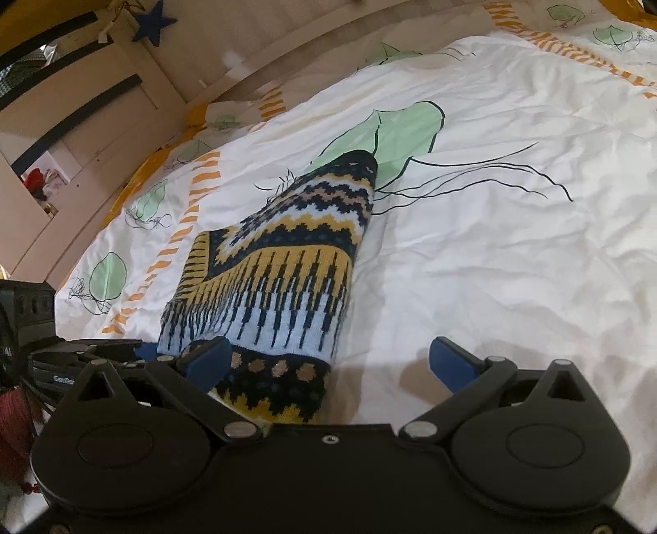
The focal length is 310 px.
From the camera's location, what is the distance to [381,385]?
163 mm

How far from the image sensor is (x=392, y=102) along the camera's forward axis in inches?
19.07

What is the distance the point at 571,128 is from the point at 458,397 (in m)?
0.300

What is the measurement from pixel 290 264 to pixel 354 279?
0.050 metres

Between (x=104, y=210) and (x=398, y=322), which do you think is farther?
(x=104, y=210)

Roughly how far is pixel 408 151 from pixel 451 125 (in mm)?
65

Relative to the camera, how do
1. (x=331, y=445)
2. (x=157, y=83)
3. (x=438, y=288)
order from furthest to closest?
1. (x=157, y=83)
2. (x=438, y=288)
3. (x=331, y=445)

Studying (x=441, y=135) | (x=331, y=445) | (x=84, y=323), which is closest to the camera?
(x=331, y=445)

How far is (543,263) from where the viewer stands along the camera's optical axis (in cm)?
16.2

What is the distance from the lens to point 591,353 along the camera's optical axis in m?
0.109

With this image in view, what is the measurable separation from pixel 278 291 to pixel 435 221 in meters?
0.137

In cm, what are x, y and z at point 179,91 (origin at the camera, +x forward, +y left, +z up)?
(116.3, 73.8, 86.0)

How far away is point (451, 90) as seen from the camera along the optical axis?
0.398 m

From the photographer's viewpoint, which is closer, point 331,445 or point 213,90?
point 331,445

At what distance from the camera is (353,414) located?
15.8cm

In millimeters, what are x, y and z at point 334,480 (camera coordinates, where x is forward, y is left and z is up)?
(44, 0, -36)

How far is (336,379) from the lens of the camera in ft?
0.590

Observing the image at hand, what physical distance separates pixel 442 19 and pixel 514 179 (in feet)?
2.740

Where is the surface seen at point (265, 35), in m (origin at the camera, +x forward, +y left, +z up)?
(0.934, 0.269, 0.924)

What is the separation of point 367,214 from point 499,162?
5.33 inches

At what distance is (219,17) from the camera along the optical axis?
0.869 meters

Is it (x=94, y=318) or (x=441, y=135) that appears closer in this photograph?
(x=441, y=135)

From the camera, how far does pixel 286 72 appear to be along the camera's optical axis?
102.2 centimetres
